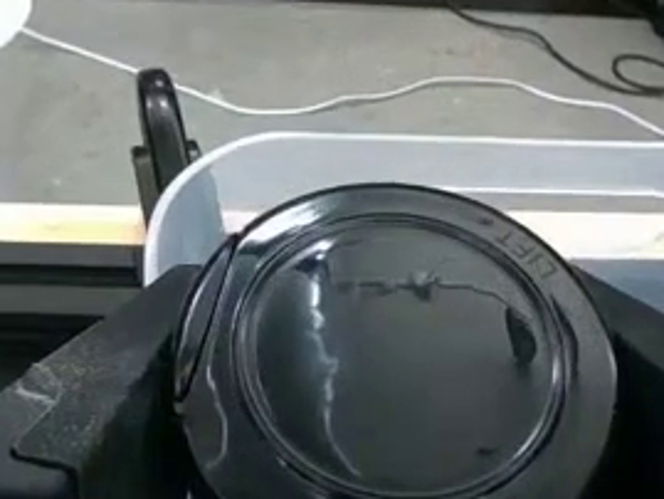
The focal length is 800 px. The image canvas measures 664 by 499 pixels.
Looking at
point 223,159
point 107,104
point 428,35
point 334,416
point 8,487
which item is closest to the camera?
point 8,487

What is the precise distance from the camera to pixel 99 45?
139.0 centimetres

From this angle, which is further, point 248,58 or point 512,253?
point 248,58

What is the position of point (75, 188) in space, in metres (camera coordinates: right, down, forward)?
(-0.397, -0.095, 1.228)

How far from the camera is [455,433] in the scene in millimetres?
82

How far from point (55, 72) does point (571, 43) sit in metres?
0.934

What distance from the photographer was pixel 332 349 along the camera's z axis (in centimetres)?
8.6

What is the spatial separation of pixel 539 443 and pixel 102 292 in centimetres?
13.2

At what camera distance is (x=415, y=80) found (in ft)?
4.598

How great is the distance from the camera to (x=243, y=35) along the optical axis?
1427 millimetres

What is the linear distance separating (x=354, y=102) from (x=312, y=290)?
1.300 meters

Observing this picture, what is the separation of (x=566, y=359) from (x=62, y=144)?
127.9 centimetres

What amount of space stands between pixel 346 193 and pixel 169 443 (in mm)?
35

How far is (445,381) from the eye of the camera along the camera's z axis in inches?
3.33

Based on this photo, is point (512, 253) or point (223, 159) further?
point (223, 159)

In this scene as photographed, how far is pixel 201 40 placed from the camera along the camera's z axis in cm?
141.6

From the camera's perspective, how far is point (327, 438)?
0.081 metres

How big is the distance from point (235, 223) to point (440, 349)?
0.057 meters

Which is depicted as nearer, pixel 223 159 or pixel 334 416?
pixel 334 416

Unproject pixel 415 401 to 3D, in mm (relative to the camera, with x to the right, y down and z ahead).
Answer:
(8, 15, 83)

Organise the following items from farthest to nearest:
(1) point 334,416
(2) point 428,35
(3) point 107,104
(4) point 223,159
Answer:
(2) point 428,35, (3) point 107,104, (4) point 223,159, (1) point 334,416

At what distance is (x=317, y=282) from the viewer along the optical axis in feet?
0.296

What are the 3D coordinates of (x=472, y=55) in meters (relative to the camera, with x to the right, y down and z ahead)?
(0.255, -0.353, 1.439)
